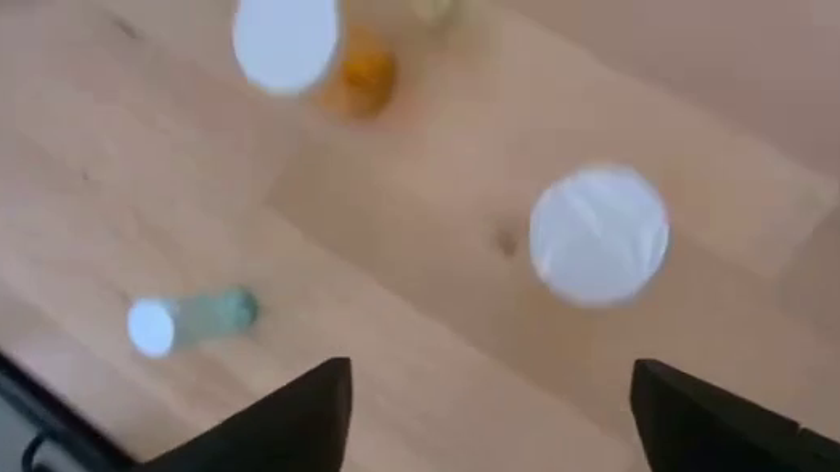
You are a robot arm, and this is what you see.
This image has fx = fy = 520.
Jaw opening for the white-capped bottle @ x=598, y=236? Use mm. Just the number.
Answer: 44
Which is nearer to us in this shot, the small greenish bottle @ x=193, y=318 or the orange bottle @ x=317, y=52?
Answer: orange bottle
What's the distance from my viewpoint to the white-capped bottle @ x=598, y=236? Use mm. Just the number.
Answer: 169
Judging from the image, how far is the white-capped bottle @ x=598, y=236 from the small greenish bottle @ x=193, y=318? Use mm. Just the number.
Answer: 185
